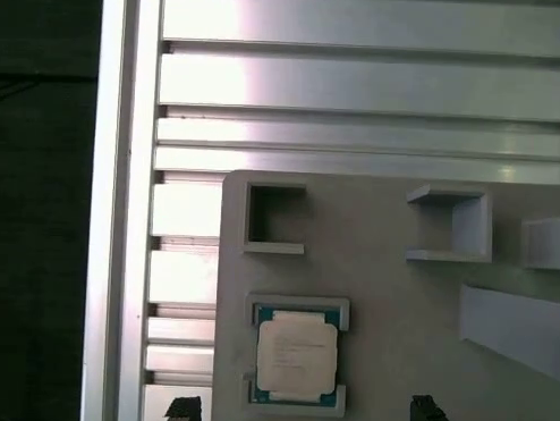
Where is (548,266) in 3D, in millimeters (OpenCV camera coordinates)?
(144, 30, 239)

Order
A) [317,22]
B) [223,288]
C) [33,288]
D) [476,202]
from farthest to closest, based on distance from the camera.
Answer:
[33,288]
[317,22]
[223,288]
[476,202]

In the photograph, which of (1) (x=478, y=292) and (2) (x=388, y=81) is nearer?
(1) (x=478, y=292)

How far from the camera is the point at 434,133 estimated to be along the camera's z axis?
0.275 m

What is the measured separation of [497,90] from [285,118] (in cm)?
13.0

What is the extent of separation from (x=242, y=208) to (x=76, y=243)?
3.304ft

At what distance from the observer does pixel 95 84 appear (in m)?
1.140

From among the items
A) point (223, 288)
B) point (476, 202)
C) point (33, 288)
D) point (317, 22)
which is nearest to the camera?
point (476, 202)

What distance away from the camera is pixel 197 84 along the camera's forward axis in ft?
0.908

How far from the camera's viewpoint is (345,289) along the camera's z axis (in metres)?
0.260

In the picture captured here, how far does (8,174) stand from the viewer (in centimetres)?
112.1

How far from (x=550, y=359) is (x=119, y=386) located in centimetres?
22.6

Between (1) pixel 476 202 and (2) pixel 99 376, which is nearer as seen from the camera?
(1) pixel 476 202

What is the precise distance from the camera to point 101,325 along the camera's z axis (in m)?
0.265

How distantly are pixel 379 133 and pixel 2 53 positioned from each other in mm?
1220

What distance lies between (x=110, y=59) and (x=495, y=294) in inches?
10.07

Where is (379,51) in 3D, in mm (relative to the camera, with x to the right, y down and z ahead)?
(61, -97, 280)

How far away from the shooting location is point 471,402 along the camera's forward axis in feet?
0.836

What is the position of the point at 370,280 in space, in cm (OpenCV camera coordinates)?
(5.2, 4.1, 26.0)

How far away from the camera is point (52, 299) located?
1.090 metres

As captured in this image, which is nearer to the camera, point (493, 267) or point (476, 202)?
point (476, 202)

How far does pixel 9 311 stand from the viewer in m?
1.088

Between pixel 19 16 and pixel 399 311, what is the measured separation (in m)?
1.294
